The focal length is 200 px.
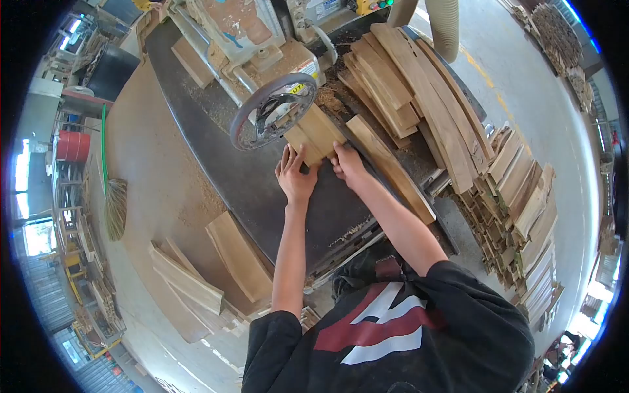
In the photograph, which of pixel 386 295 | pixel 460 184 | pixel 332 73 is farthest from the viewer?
pixel 332 73

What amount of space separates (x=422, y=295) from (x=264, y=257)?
0.463 metres

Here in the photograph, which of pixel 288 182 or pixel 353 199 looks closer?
pixel 288 182

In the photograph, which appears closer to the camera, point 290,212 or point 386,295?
point 386,295

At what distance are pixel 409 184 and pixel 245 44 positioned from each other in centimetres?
49.9

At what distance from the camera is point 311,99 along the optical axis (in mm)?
392

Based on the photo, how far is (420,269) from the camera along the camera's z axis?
34.9 centimetres

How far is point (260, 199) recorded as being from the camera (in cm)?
57.7

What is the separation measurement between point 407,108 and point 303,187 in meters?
0.330

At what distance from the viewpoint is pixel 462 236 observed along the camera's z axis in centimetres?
129.1

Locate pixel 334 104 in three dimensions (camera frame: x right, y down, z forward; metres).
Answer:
(0.040, -0.242, 0.526)

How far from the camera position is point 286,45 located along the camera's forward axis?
380mm

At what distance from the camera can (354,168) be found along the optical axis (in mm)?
461

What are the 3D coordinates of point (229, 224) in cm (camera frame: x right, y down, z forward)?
(-27.9, 10.1, 57.1)

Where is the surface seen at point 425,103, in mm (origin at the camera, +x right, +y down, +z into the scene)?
(251, -211, 401)

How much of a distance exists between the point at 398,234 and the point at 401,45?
471mm

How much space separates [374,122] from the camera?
0.533 meters

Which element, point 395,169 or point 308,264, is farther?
point 308,264

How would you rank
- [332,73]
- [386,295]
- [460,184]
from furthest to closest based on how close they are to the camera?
[332,73] > [460,184] > [386,295]

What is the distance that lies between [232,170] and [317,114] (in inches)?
11.92

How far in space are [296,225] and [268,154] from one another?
0.225 meters

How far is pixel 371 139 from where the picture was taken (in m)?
0.480

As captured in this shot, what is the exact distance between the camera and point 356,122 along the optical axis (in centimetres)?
47.8
